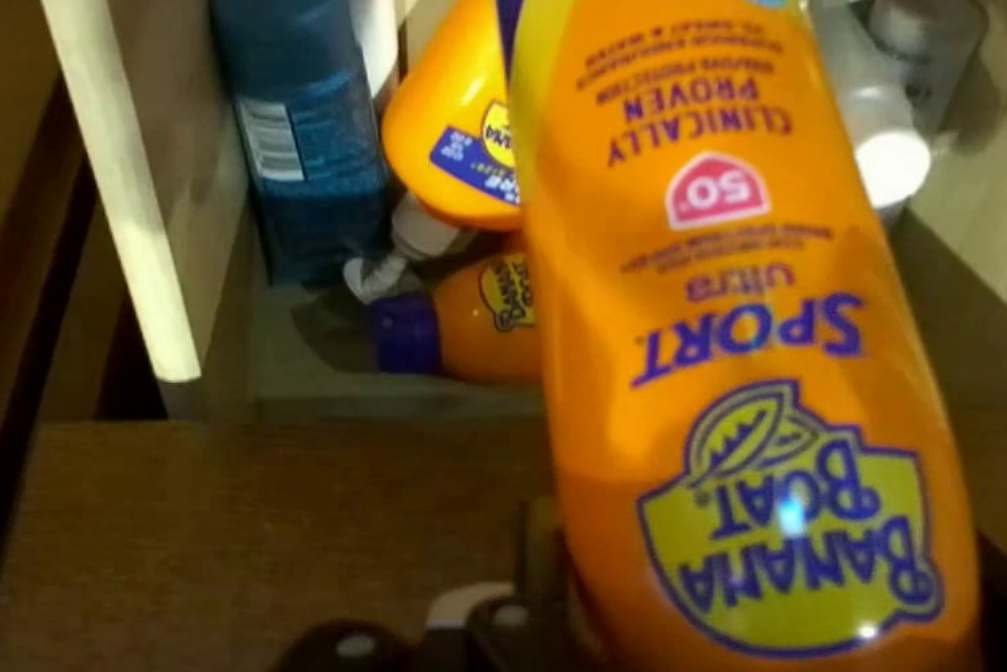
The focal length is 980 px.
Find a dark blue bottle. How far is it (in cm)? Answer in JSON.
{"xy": [306, 111], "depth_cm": 34.0}
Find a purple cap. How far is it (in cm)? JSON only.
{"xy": [408, 333], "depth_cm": 38.8}
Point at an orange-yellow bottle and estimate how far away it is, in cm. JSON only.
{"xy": [448, 121], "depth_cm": 35.1}
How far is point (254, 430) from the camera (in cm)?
26.1
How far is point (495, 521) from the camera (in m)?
0.25
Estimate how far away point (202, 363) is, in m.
0.28
